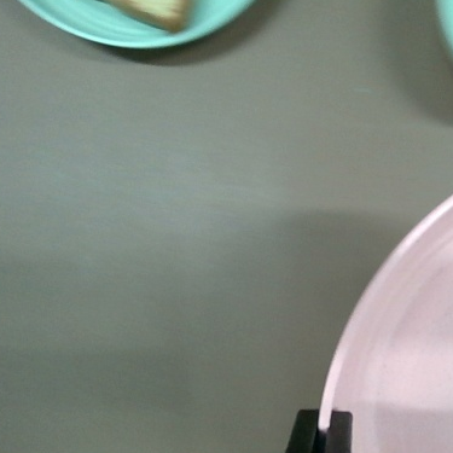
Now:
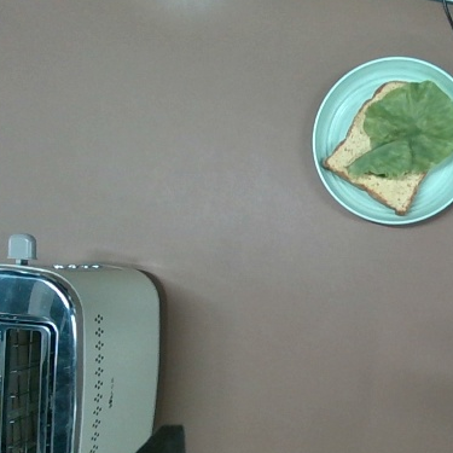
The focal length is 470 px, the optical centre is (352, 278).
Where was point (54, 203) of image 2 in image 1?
out of view
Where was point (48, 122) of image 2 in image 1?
out of view
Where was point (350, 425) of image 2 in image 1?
[161, 430]
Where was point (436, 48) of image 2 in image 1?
out of view
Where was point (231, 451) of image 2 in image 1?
out of view
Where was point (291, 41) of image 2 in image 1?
out of view
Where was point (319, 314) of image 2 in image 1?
[66, 244]
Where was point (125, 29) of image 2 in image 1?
out of view
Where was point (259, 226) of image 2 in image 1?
out of view
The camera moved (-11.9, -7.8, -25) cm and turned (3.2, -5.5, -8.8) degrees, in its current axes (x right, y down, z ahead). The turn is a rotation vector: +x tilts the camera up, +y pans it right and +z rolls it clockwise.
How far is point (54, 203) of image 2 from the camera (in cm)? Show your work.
Same point in image 1: out of view, so can't triangulate
Depth by eye ≈ 60.6 cm
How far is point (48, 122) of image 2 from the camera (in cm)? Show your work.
Same point in image 1: out of view, so can't triangulate
Depth by eye ≈ 60.3 cm
